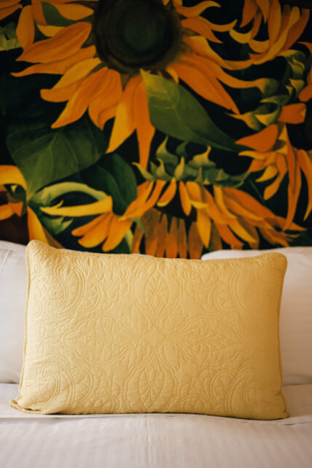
**Could you check which is nearer to the camera, pixel column 42, row 211 or the quilted pillow at column 151, row 334?
1: pixel column 42, row 211
2: the quilted pillow at column 151, row 334**
2: the quilted pillow at column 151, row 334

**Along the viewing direction, how far away is pixel column 264, row 219?
1: 1.83 m
2: 1.04 m
3: 3.22 m**
1: 1.83 m

**How far apart are pixel column 264, row 219 and the quilted pillow at column 151, row 334 in real space, point to point?
1: 0.48 m
2: 1.34 m
3: 0.95 m
4: 0.67 m**
4: 0.67 m

**Could you tell me how far apart pixel column 42, row 211 and pixel column 168, row 101 really are?
1: 0.54 m
2: 1.42 m
3: 2.31 m
4: 0.87 m**
1: 0.54 m

**What is the depth value of pixel column 35, row 227?
1: 1.24 m
2: 1.78 m**
2: 1.78 m

